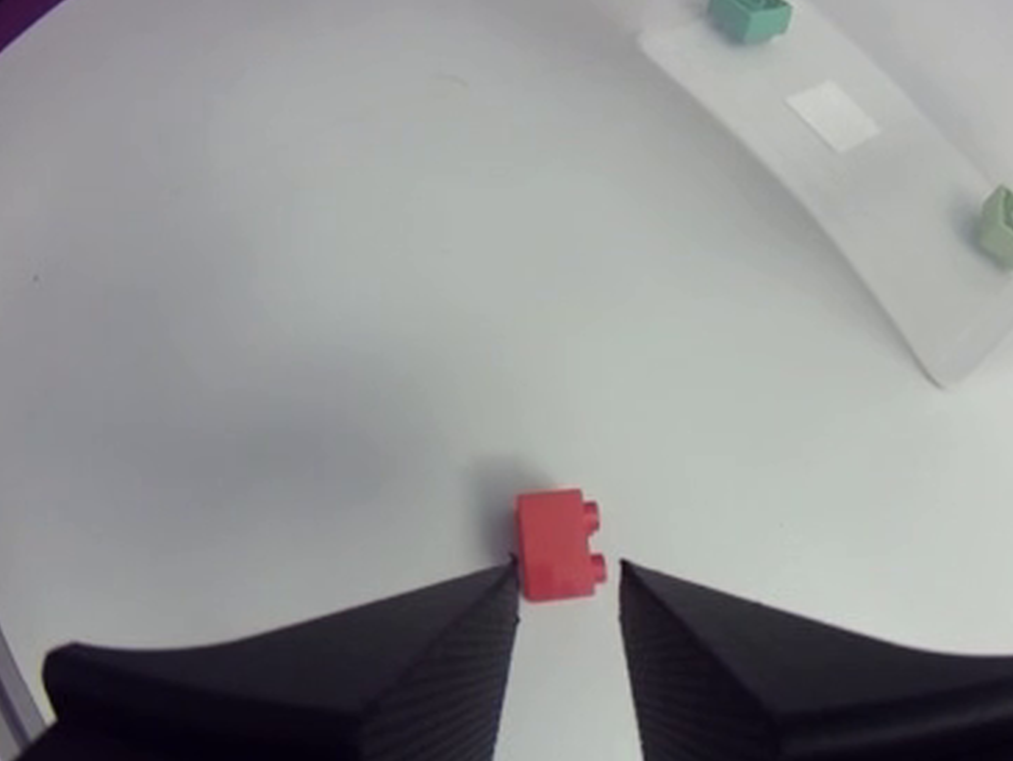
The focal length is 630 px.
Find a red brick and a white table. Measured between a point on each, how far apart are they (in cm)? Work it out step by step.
Red brick: at (562, 540), depth: about 17.6 cm
White table: at (273, 309), depth: about 22.4 cm
Gap across the image: about 13.7 cm
Depth gap = 22.4 - 17.6 = 4.8 cm
Distance = sqrt(gap across the image^2 + depth gap^2) = sqrt(13.7^2 + 4.8^2) = 14.5 cm
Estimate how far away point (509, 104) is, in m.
0.261
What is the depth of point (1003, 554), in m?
0.221
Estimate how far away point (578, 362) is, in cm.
22.8
